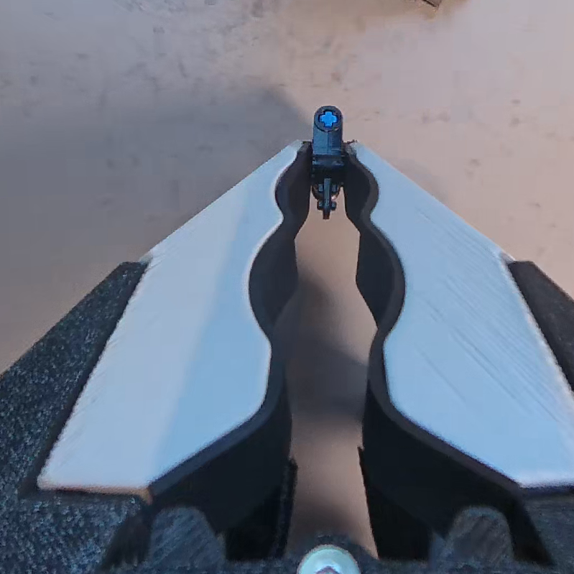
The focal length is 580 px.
### So how far away from us is the point at (529, 501) in this picture?
~6.4 centimeters

### In the actual world, the point at (149, 256) is how far from the point at (133, 290)?
~0.9 centimeters

### how far behind the point at (238, 430), depth-wise, is the blue axle pin at (328, 135)?
~6.8 centimeters

### Is the point at (219, 419) nearer the camera than the point at (149, 256) is? Return a boolean.
true

